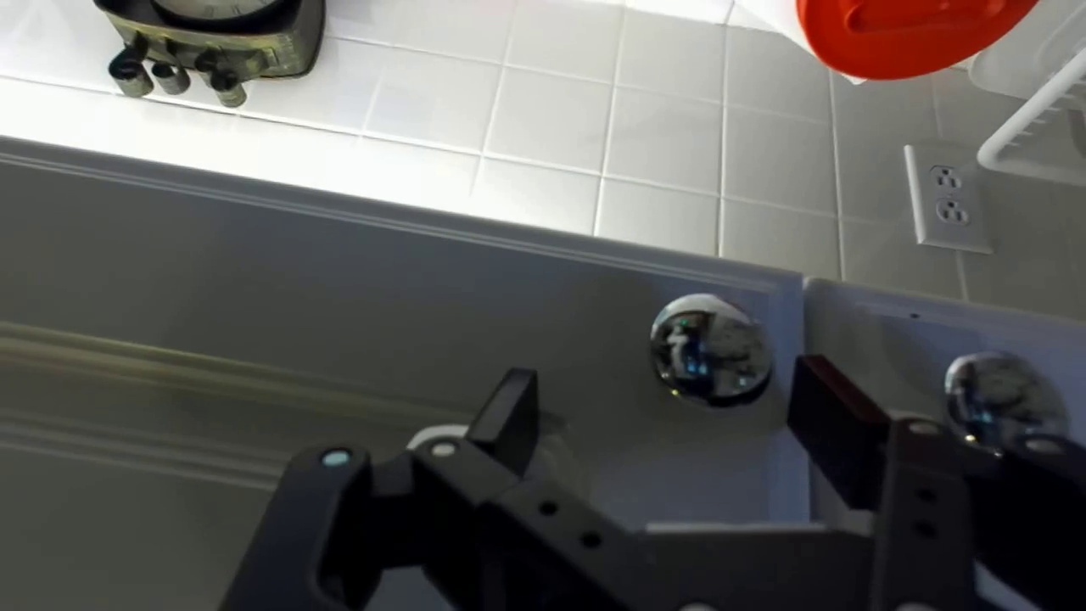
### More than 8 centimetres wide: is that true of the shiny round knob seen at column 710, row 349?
no

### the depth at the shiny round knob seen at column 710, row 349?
16 centimetres

